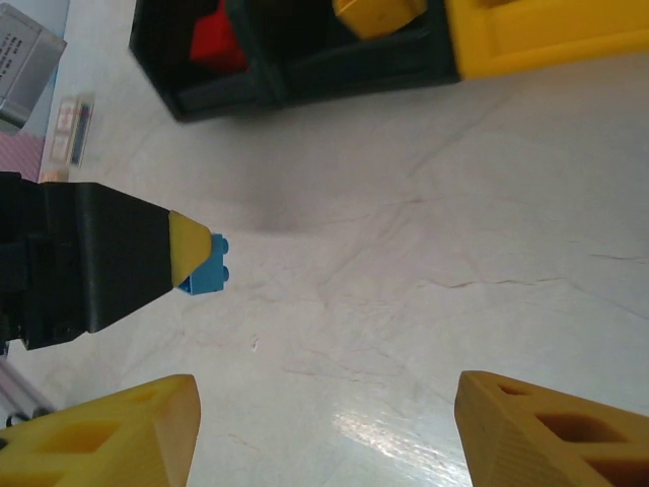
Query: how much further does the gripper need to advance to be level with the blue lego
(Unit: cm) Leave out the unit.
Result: 12.8
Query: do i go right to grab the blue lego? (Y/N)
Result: N
